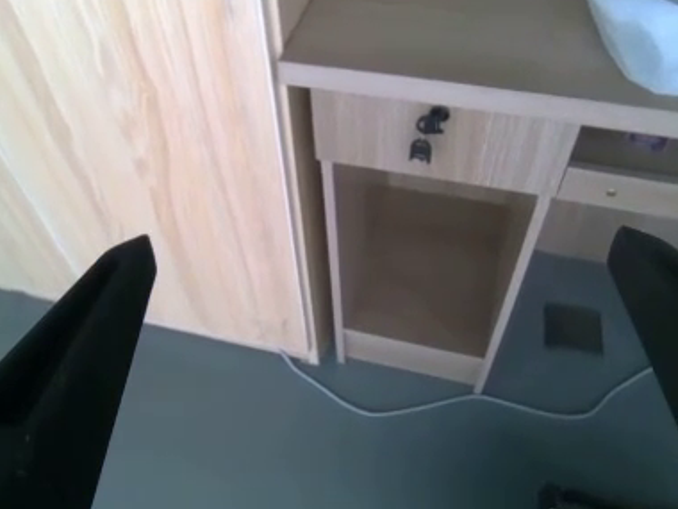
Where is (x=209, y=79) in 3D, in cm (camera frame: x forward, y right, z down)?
(63.0, -13.8, -18.6)

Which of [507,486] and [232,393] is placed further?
[232,393]

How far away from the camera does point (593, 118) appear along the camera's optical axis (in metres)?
0.559

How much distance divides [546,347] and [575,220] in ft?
0.833

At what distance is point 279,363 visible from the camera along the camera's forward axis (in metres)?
1.139

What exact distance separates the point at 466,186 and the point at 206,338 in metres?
0.605

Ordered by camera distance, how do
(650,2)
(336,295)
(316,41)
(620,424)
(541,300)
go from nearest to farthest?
1. (650,2)
2. (316,41)
3. (336,295)
4. (620,424)
5. (541,300)

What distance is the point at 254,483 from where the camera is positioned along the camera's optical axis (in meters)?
0.990

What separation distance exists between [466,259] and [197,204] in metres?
0.553

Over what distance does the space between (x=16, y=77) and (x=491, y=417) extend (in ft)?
2.982

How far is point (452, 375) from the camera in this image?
107.4 centimetres

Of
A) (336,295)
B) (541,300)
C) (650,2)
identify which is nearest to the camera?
(650,2)

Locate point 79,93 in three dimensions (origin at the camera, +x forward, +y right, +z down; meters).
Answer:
(0.688, -0.306, -0.189)

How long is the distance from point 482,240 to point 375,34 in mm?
617

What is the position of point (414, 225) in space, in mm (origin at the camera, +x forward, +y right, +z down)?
(1181, 152, -56)

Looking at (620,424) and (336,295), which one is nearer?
(336,295)

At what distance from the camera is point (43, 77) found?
2.240 feet

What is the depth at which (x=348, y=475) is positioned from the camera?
0.995 m

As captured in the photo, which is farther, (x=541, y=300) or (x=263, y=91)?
(x=541, y=300)

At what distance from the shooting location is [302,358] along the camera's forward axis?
3.630ft

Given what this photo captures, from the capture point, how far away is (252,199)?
2.494ft

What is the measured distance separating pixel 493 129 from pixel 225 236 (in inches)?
15.83

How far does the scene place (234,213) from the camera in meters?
0.791
